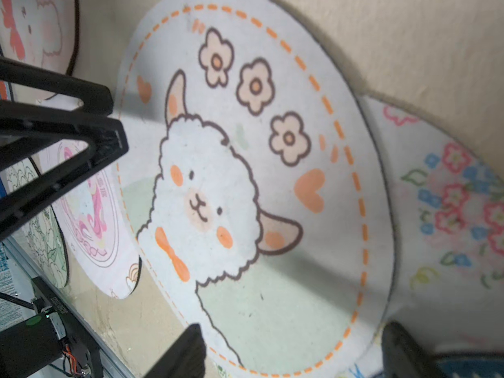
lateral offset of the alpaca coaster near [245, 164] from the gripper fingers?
2.2 cm to the left

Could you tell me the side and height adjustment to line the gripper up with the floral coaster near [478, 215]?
5.0 cm to the right; 4.8 cm up

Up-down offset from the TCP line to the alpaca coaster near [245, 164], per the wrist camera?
4.3 cm up

